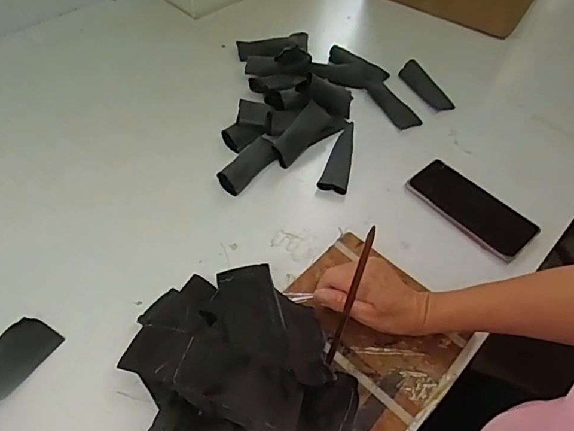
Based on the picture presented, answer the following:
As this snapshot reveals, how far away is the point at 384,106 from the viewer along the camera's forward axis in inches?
28.79

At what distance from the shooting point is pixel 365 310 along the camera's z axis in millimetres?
450

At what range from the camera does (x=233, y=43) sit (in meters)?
0.792

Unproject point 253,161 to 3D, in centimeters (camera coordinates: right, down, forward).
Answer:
(-4.7, -7.4, 62.6)

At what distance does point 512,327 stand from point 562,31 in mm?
728

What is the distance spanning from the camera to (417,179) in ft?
2.048

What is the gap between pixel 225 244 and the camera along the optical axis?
1.796ft

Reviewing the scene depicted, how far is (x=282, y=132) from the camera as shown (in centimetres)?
64.4

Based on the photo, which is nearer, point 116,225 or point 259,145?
point 116,225

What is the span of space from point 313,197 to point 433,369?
0.879 ft

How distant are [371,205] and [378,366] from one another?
21.8 cm

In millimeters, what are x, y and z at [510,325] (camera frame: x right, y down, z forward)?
(209, 103, 433)

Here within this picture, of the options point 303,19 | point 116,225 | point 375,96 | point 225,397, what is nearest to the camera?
point 225,397

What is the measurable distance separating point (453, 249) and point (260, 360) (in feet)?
0.974

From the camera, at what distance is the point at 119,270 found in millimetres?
520

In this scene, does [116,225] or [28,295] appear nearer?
[28,295]

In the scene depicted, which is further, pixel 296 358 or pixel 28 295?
pixel 28 295

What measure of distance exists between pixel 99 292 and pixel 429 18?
77.7 centimetres

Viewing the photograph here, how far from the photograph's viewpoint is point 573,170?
69.5 cm

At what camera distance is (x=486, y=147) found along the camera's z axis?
70.1cm

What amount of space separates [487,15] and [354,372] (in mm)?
1196

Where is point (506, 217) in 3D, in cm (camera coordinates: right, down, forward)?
(28.3, 0.3, 59.9)

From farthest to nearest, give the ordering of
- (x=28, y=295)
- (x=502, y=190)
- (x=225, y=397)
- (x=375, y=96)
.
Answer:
1. (x=375, y=96)
2. (x=502, y=190)
3. (x=28, y=295)
4. (x=225, y=397)
